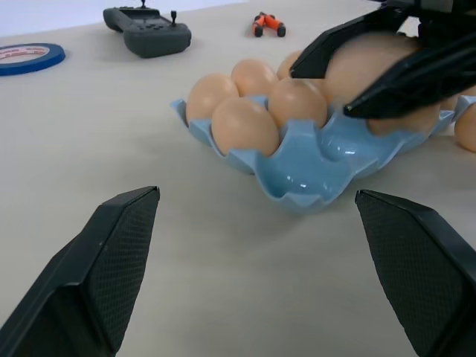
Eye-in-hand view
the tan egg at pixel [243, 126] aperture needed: 36 millimeters
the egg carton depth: 157 millimeters
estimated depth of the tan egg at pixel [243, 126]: 155 millimeters
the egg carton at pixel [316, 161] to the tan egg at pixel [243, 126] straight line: 43 millimeters
